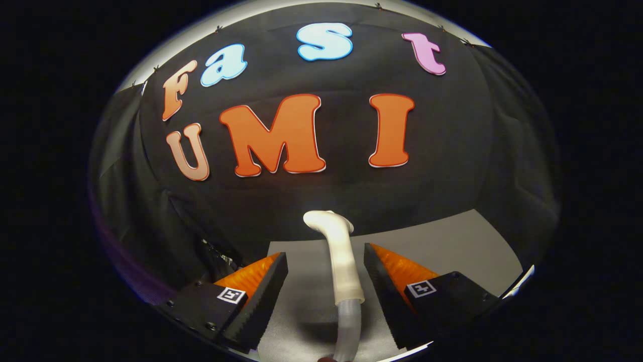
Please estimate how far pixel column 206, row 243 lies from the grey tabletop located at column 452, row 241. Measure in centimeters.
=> About 143.8 cm
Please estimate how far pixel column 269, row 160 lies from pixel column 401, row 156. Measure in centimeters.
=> About 50.9 cm
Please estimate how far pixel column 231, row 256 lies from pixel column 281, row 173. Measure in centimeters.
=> About 104.4 cm
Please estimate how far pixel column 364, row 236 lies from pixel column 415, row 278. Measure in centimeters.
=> About 22.7 cm
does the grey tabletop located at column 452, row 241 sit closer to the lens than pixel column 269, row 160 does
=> Yes
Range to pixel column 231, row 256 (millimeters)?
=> About 1079 mm
